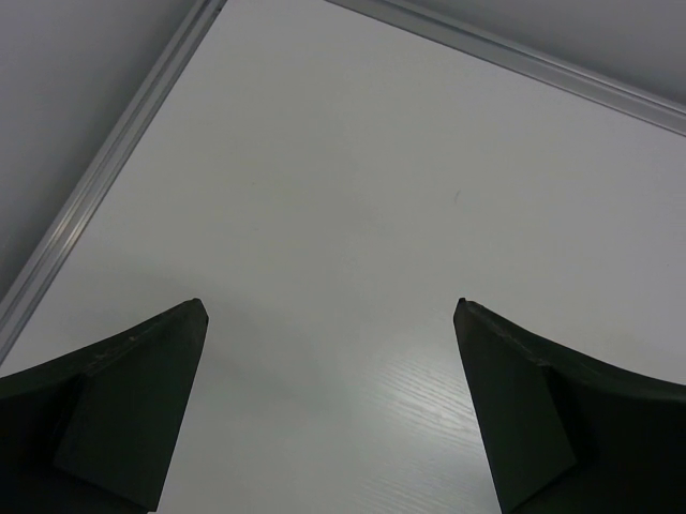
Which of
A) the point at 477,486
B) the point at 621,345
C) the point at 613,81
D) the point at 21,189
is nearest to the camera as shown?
the point at 477,486

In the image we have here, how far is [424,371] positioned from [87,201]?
1.262ft

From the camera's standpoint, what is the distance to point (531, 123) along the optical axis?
47.7 cm

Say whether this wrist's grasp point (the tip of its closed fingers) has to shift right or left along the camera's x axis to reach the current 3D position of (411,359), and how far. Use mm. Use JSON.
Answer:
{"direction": "right", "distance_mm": 68}

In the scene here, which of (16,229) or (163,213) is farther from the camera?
(16,229)

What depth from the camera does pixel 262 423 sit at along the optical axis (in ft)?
1.257

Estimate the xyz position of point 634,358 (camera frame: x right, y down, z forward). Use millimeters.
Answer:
(284, 100, 411)

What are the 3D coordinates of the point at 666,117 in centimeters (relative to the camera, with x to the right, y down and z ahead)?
(37.8, -16.6, 49.2)

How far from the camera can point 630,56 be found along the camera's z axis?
1.592 feet

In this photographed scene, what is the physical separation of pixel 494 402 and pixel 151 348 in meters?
0.091

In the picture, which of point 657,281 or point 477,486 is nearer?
point 477,486

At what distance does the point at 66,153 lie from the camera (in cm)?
49.4

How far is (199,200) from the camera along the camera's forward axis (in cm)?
43.7

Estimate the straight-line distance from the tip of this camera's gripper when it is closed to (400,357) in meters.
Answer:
0.272

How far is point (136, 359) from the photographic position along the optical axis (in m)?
0.101

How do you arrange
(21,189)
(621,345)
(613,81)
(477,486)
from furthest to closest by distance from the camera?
1. (613,81)
2. (21,189)
3. (621,345)
4. (477,486)

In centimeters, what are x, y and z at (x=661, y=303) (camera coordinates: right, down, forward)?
(32.4, 4.7, 42.7)

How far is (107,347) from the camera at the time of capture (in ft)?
0.323

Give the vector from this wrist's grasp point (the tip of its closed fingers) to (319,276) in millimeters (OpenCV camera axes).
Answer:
(-20, 1, 271)

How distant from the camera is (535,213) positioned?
0.448m

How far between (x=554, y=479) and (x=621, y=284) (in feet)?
1.408

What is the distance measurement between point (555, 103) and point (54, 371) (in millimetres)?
543

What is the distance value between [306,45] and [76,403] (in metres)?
0.499

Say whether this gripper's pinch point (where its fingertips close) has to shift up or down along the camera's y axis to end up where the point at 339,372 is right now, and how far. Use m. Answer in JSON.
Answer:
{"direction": "down", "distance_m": 0.090}

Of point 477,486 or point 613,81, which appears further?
point 613,81

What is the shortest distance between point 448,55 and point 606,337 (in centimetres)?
36.0

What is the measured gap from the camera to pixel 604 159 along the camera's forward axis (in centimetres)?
46.9
